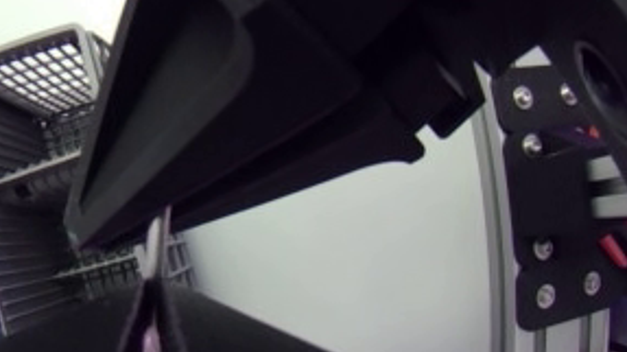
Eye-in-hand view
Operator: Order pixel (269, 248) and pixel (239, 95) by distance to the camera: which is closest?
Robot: Looks like pixel (239, 95).
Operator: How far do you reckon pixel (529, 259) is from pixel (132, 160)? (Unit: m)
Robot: It comes to 0.262 m.
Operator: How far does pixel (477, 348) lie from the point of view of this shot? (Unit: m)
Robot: It's about 0.323 m away.
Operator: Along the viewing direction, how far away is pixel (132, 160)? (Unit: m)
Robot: Around 0.099 m.
